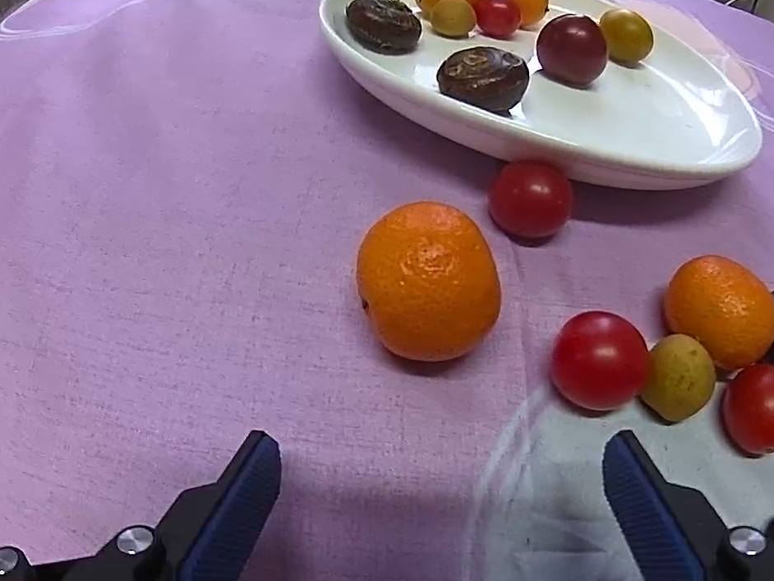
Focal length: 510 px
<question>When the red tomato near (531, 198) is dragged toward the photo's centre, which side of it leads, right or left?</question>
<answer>left</answer>
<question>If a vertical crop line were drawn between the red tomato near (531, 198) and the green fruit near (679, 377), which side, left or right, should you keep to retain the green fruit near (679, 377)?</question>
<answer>right</answer>
